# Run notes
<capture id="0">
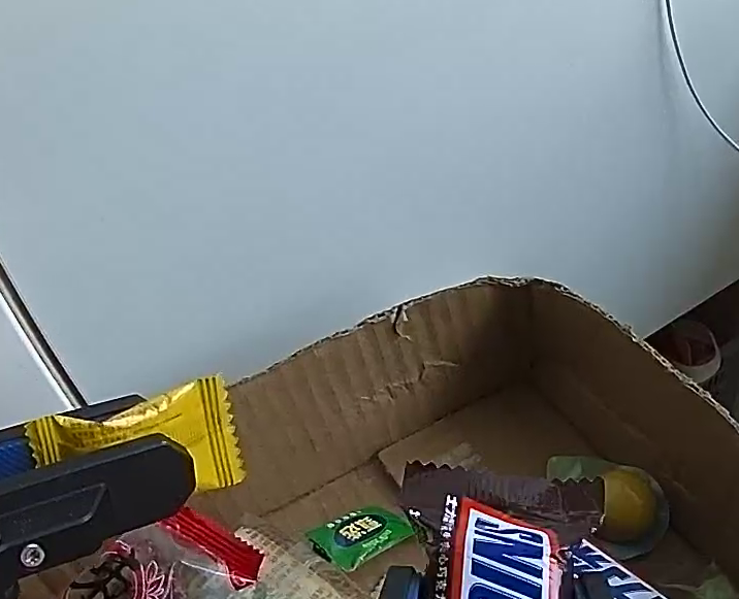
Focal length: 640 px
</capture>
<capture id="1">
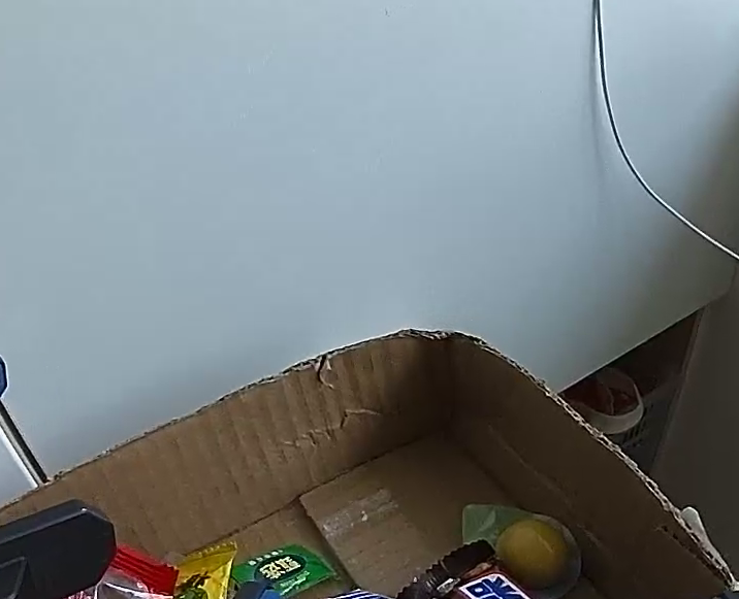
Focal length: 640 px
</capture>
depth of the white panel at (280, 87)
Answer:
~260 millimetres
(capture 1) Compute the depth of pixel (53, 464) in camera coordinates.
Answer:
~269 millimetres
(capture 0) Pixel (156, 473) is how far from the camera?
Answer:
~120 millimetres
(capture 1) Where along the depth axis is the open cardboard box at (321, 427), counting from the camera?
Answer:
~265 millimetres
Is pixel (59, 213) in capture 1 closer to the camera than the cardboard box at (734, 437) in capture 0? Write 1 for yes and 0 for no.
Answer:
0
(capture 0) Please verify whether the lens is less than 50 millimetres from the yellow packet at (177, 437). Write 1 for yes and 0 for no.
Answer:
0
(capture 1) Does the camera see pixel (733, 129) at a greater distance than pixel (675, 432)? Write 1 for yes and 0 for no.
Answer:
0
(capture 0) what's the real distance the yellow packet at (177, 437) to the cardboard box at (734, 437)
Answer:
~160 millimetres
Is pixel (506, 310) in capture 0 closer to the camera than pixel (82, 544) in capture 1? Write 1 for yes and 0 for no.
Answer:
0
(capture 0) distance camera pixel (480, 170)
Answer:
~317 millimetres
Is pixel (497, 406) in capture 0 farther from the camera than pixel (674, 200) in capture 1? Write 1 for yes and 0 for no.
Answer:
0
